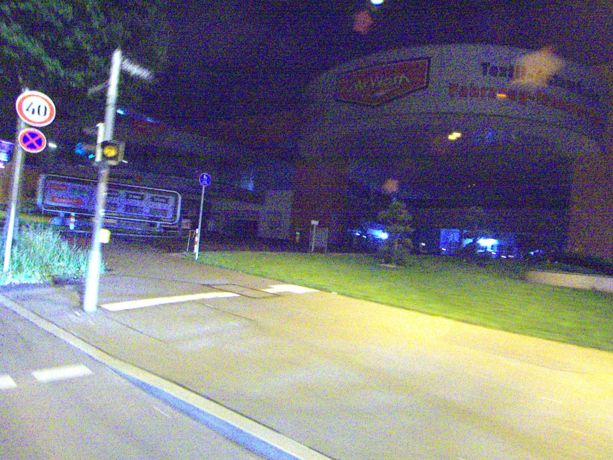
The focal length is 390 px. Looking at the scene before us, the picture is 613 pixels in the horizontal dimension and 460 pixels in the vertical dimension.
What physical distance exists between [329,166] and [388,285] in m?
39.5

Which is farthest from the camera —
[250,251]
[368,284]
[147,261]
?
[250,251]

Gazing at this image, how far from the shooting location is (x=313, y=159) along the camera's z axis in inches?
1843

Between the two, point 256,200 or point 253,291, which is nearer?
point 253,291

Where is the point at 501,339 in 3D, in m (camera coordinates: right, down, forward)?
(3.34, 1.80, 6.53)

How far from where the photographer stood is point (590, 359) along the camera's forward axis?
5.84 meters

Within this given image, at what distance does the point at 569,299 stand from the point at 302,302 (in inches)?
261

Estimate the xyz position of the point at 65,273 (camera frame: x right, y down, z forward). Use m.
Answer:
(-4.90, 0.85, 8.07)

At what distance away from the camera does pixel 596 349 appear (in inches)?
259

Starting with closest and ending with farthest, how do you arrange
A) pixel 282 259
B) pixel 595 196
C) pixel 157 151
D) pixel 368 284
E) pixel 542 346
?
pixel 542 346 → pixel 368 284 → pixel 282 259 → pixel 595 196 → pixel 157 151

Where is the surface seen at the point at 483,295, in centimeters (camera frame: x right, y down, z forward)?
(454, 162, 982)

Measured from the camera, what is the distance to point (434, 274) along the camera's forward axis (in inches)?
517

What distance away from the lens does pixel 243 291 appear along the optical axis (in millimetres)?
8747

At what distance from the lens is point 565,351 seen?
6150 mm

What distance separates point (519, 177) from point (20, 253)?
158ft

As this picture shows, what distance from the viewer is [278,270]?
12.3 meters

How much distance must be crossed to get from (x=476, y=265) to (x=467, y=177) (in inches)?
1344

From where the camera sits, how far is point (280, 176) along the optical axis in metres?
58.8

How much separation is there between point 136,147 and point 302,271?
5005 centimetres

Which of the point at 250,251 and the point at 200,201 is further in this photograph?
the point at 200,201

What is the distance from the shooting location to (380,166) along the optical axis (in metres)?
47.1

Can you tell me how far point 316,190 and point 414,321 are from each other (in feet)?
145

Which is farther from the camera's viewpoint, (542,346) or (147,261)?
(147,261)
